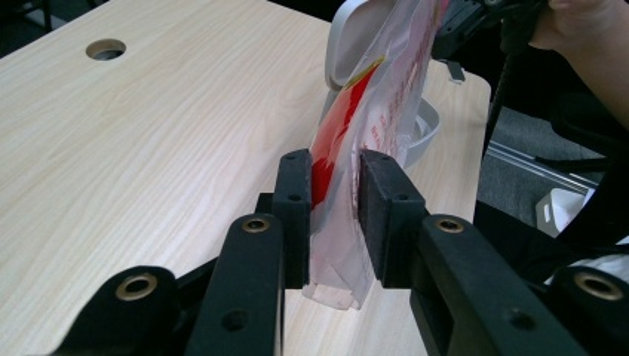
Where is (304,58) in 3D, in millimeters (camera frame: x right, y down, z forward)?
(-14, -178, 480)

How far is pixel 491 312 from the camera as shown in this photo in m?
0.051

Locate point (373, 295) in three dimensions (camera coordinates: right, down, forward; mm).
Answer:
(53, 107, 291)

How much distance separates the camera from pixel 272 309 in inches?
2.11

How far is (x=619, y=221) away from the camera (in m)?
0.422

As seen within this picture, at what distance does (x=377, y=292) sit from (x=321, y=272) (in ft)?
0.688

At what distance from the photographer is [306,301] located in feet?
0.920

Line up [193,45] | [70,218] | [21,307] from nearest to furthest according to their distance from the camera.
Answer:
[21,307], [70,218], [193,45]

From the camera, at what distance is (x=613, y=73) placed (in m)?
0.310

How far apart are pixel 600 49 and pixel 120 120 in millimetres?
492

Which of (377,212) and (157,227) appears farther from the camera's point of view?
(157,227)

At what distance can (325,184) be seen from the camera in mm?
105

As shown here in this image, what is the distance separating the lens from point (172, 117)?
0.380 meters

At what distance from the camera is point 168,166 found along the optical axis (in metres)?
0.341

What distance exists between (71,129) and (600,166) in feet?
5.115

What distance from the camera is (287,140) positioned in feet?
1.258

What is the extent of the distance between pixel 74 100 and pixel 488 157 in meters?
1.304

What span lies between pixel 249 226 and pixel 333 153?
0.043m

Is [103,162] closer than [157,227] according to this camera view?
No

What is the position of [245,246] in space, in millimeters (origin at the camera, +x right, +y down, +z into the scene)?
(-15, 15, 69)

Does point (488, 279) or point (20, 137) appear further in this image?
point (20, 137)

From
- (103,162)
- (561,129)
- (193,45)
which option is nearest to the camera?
(103,162)

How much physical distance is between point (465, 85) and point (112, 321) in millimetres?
540
